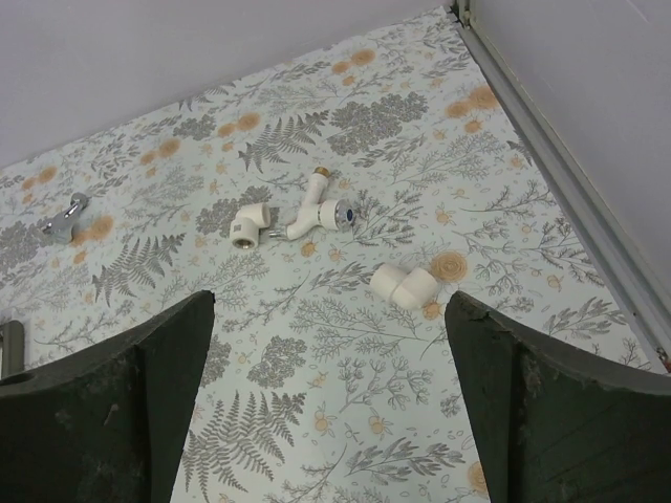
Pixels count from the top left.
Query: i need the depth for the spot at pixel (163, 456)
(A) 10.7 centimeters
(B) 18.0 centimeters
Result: A
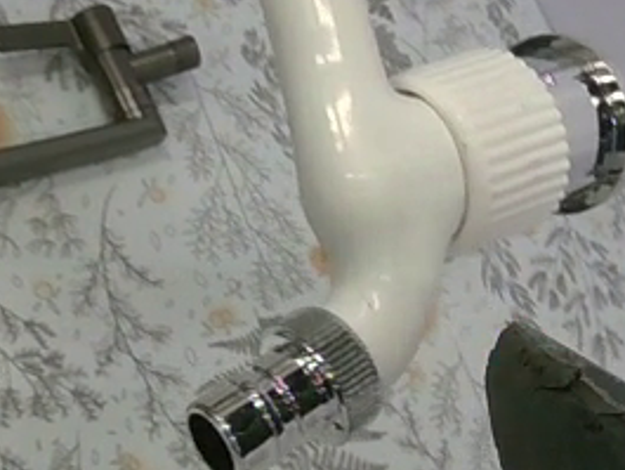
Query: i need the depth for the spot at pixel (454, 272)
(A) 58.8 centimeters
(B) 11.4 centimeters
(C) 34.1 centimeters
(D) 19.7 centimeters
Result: A
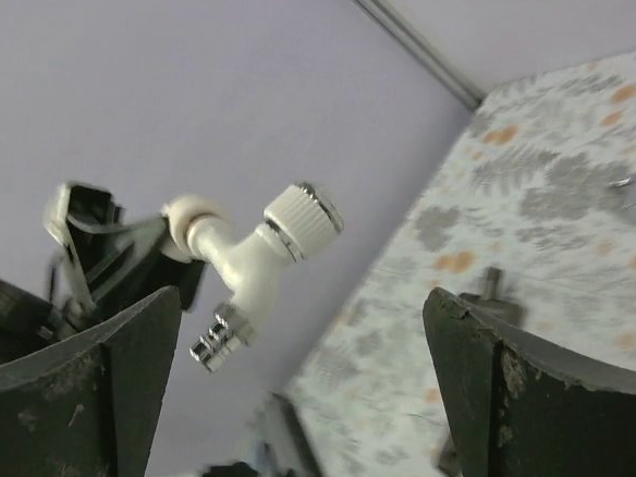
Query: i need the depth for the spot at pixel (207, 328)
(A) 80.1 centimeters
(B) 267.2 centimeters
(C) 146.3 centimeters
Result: A
